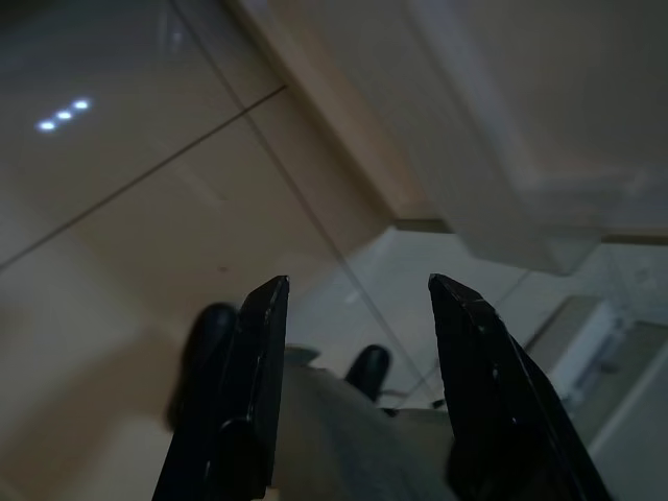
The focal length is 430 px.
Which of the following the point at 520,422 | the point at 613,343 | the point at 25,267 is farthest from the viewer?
the point at 613,343

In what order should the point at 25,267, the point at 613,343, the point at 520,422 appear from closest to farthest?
the point at 520,422 → the point at 25,267 → the point at 613,343

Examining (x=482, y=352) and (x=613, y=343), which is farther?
(x=613, y=343)

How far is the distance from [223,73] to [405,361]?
0.583m

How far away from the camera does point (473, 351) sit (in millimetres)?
84

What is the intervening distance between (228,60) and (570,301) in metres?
0.876

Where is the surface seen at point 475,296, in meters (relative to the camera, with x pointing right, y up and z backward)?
(0.031, -0.011, -0.097)

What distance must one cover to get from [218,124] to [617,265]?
0.977 meters

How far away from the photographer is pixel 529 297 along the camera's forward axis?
0.917m

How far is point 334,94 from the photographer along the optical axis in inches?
23.26

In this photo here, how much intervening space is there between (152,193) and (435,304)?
1.917ft

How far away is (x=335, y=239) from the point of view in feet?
2.363

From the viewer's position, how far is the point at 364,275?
0.749m

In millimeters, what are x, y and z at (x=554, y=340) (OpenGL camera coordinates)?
(471, -205, -920)

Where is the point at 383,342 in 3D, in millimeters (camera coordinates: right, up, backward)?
(82, -175, -775)

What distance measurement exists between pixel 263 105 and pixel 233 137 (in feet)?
0.224

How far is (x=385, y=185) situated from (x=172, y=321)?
38.1 cm

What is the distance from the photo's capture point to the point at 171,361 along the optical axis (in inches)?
24.82

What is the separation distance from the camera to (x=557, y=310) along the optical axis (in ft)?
3.135

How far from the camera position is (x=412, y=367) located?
2.639ft

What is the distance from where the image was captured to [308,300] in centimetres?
71.0

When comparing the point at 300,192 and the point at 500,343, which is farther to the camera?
the point at 300,192

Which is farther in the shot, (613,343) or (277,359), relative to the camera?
(613,343)
